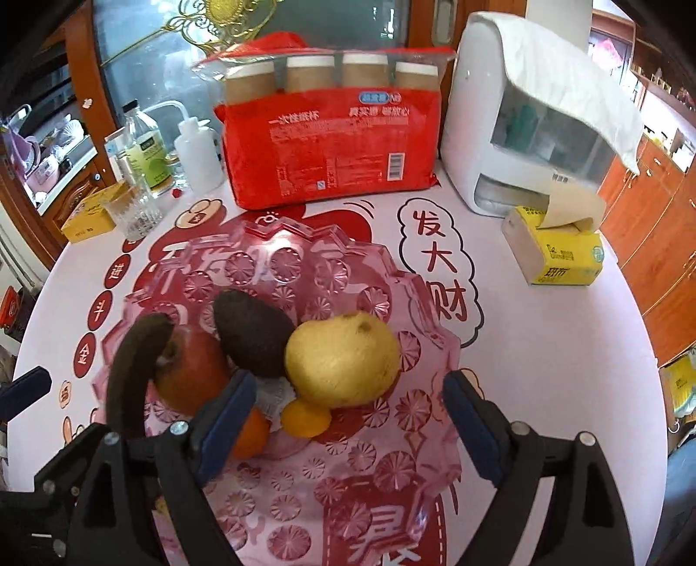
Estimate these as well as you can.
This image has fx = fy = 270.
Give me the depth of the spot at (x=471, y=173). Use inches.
11.4 inches
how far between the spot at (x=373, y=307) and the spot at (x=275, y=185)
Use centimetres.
20.6 centimetres
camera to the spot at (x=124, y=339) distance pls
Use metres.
0.127 metres
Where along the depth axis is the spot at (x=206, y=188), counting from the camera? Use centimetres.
36.3 centimetres
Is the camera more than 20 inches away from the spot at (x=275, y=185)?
No
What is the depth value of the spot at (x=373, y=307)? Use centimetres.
20.6 centimetres
